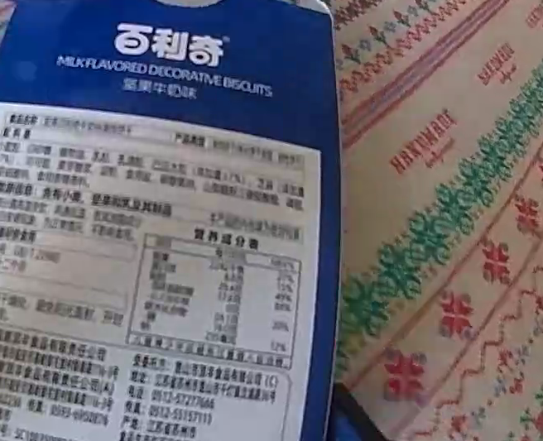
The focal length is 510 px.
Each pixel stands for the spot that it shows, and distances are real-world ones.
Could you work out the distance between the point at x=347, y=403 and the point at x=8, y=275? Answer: 7.7 cm
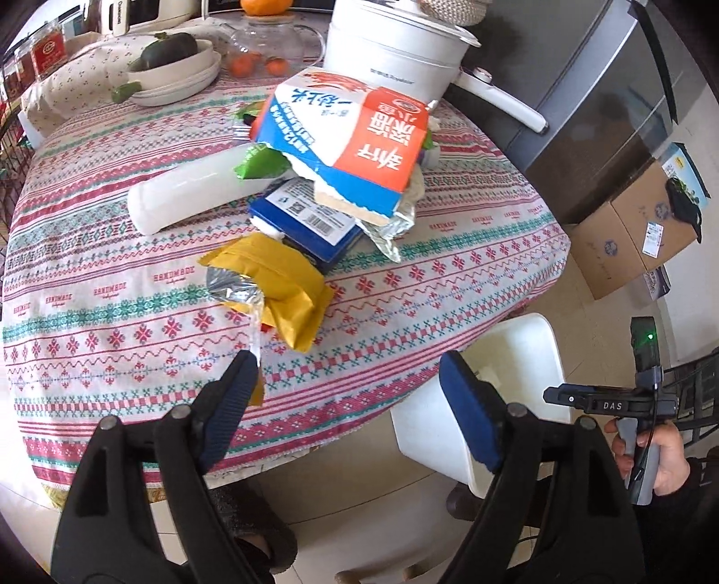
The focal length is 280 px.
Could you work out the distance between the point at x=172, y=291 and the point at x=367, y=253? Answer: 17.9 cm
